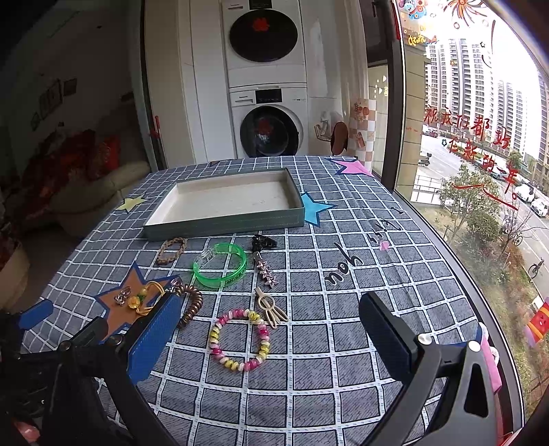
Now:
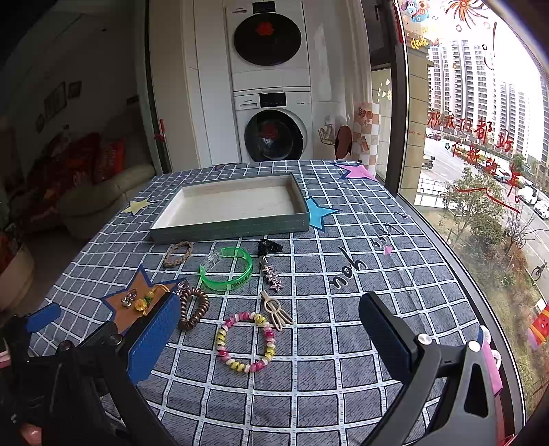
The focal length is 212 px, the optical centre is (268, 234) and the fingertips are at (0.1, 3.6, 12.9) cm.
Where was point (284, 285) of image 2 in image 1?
[279, 281]
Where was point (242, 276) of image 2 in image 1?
[235, 272]
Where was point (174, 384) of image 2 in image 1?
[168, 383]
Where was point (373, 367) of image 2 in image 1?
[370, 365]
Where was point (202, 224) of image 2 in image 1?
[196, 220]
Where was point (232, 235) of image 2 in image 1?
[226, 231]
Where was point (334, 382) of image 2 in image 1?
[330, 380]
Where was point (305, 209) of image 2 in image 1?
[300, 205]
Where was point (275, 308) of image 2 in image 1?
[269, 305]
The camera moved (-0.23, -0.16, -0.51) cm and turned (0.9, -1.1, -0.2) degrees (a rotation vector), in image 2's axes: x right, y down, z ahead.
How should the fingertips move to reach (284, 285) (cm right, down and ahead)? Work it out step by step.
Same point in image 1: (279, 281)
Lens distortion: small
Corrected for the turn = (279, 281) rotated by (-0.9, 1.1, 0.2) degrees = (283, 285)
Parallax in x = 283 - 284 = -1 px, too small to triangulate
Estimated depth ≈ 26.7 cm
Right of the camera ≈ 2.0 cm
Down from the camera ≈ 6.6 cm
From the fingertips = (right, down, depth) - fingertips = (2.0, 6.6, 26.7) - (0.1, 3.6, 12.9) = (1.9, 3.0, 13.8) cm
Between the fingers? no
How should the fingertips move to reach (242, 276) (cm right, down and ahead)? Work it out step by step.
Same point in image 1: (235, 272)
Lens distortion: small
Corrected for the turn = (235, 272) rotated by (-0.9, 1.1, 0.2) degrees = (239, 275)
Parallax in x = 239 - 242 = -3 px, too small to triangulate
Estimated depth ≈ 26.6 cm
Right of the camera ≈ -3.4 cm
Down from the camera ≈ 5.4 cm
From the fingertips = (right, down, depth) - fingertips = (-3.4, 5.4, 26.6) - (0.1, 3.6, 12.9) = (-3.5, 1.8, 13.7) cm
Between the fingers? no
